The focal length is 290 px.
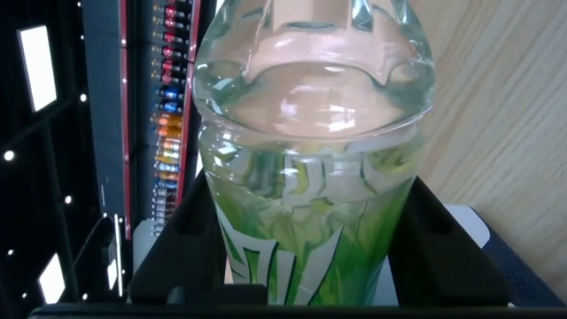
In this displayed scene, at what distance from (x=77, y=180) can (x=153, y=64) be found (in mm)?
2415

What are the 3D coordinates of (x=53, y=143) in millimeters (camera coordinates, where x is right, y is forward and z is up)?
(-2253, 2847, 160)

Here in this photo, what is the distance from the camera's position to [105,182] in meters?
2.062

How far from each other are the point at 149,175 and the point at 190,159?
343mm

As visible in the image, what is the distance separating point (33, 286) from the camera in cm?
305.5

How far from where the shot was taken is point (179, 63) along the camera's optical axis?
1663 mm

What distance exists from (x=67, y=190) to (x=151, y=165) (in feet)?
6.243

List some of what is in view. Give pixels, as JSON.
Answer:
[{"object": "bottle", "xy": [309, 177]}]

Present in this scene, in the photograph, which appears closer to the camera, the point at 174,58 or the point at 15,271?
the point at 174,58

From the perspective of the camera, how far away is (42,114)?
263.5cm

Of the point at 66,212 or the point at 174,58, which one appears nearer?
the point at 174,58

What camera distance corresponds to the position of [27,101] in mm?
2466

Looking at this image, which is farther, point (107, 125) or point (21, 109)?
point (21, 109)

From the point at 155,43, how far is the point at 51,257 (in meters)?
3.000

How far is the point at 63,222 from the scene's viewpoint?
3.249 meters

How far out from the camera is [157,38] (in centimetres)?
160.0

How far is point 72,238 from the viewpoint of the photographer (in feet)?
11.377

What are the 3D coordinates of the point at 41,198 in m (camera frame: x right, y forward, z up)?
(-2.397, 2.875, -0.377)
